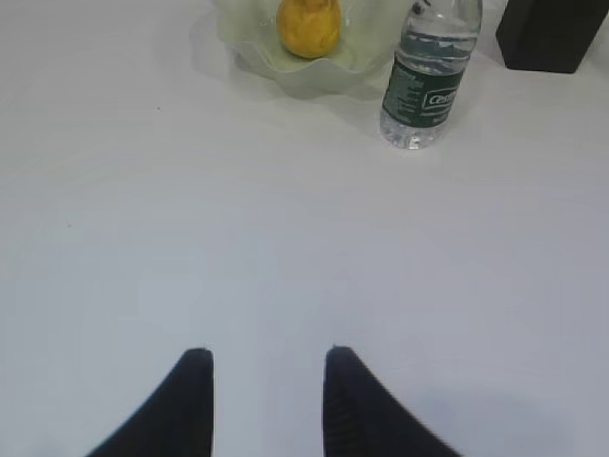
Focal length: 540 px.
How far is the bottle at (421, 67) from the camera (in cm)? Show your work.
True size ≈ 5.8 cm
Edge pixels: (393, 58), (461, 80)
Size in pixels = √((461 - 393)² + (80 - 58)²) = 71 px
Distance from the camera = focal length · true size / size in pixels = 540 · 5.8 / 71 = 44.1 cm
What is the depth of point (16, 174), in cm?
46.7
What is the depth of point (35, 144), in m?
0.492
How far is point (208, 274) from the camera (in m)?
0.405
